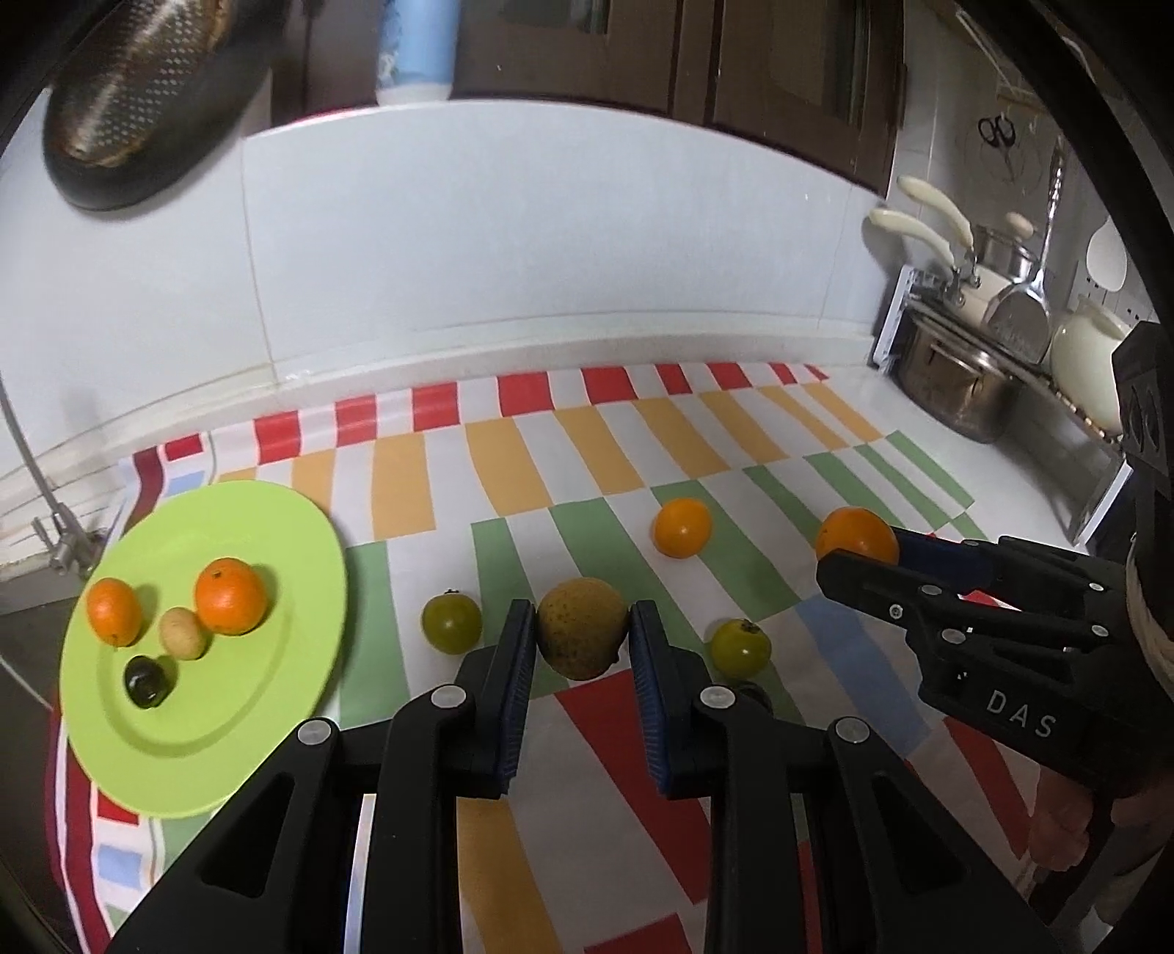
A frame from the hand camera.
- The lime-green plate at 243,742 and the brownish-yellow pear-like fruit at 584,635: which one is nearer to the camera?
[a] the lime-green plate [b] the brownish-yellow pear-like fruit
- b
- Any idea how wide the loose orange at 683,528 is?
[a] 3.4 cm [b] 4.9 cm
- a
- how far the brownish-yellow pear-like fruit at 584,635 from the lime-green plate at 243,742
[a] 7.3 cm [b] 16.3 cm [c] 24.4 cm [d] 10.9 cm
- b
